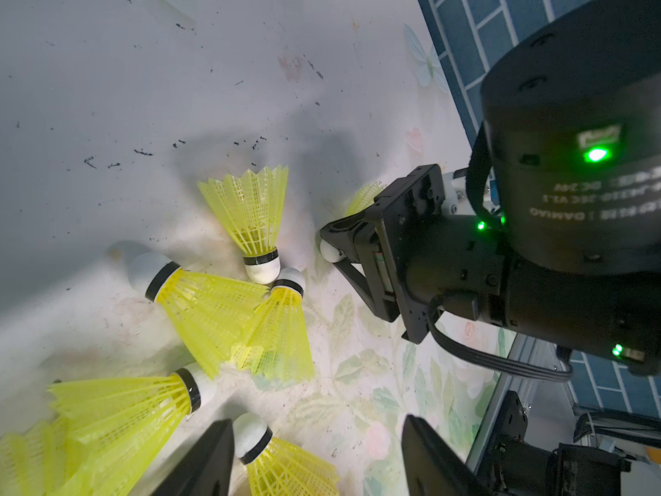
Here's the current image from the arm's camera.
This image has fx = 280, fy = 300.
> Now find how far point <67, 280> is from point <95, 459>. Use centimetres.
around 9.3 centimetres
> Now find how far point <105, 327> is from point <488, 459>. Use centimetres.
around 47.8 centimetres
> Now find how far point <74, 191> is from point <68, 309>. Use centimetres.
around 6.5 centimetres
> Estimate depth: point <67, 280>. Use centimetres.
around 15.1 centimetres
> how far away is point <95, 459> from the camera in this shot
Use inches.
around 4.3 inches
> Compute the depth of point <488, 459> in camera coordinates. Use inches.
around 14.9 inches
